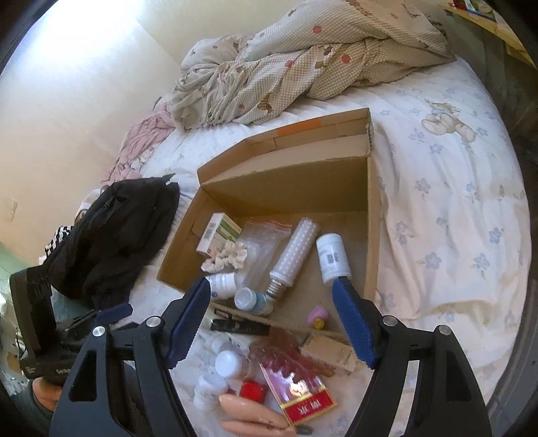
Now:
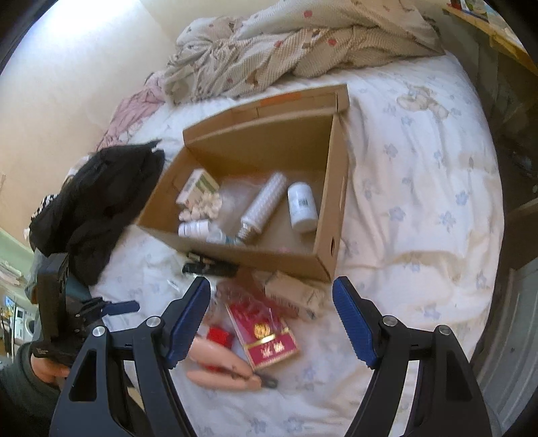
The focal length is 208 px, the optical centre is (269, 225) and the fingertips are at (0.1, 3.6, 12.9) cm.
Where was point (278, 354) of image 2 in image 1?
[315, 410]
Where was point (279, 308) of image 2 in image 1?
[315, 366]
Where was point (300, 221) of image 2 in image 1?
[331, 277]
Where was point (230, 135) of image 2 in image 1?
[250, 178]
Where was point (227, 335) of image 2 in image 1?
[261, 391]
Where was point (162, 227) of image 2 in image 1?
[184, 282]
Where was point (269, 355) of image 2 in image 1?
[306, 412]
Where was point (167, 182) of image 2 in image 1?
[185, 229]
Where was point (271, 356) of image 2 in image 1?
[309, 413]
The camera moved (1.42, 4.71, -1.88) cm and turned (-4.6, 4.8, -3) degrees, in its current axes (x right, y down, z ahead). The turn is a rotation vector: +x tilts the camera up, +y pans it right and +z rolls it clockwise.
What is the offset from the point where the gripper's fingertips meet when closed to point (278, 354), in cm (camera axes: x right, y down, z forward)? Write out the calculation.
In image 1: (315, 410)
Lens distortion: too large to triangulate
Depth ≈ 18.4 cm
Right of the camera ≈ 0.9 cm
Down from the camera ≈ 13.3 cm
From the fingertips = (right, down, depth) − fingertips = (0.9, 13.3, 18.4) − (0.1, 3.6, 12.9) = (0.8, 9.7, 5.5) cm
If I closed now, would that point be between the fingertips? no
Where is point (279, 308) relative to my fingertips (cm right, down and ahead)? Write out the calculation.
In image 1: (315, 366)
Lens distortion: too large to triangulate
Depth ≈ 21.6 cm
Right of the camera ≈ 1.2 cm
Down from the camera ≈ 9.2 cm
From the fingertips = (right, down, depth) − fingertips = (1.2, 9.2, 21.6) − (0.1, 3.6, 12.9) = (1.1, 5.6, 8.7) cm
If I closed now, would that point be between the fingertips? no
